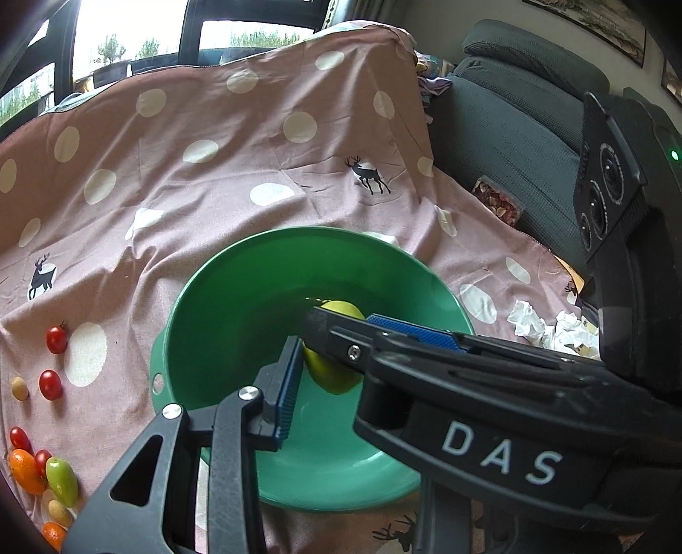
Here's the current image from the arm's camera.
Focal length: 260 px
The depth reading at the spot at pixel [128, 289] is 20.1 cm.
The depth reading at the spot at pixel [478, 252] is 42.9 cm.
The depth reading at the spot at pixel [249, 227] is 29.3 cm.
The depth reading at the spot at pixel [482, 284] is 36.2 cm.
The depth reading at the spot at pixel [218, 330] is 18.0 cm.
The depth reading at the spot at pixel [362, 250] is 22.8 cm.
